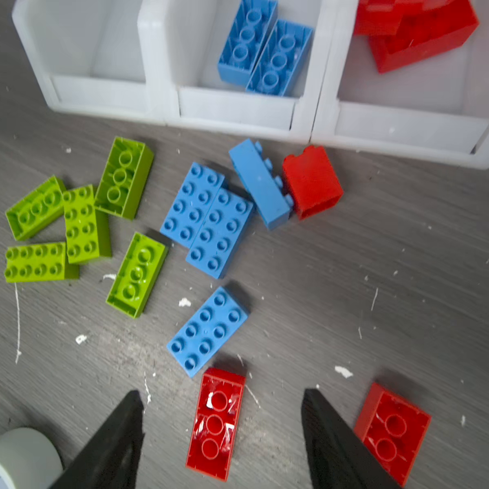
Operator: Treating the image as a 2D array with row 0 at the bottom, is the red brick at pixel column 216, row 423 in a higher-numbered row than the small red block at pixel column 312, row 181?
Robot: no
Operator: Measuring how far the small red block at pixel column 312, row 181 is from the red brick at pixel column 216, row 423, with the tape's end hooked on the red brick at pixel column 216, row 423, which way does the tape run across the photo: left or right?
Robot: right
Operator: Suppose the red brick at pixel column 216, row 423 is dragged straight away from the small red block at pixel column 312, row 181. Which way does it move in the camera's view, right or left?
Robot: left
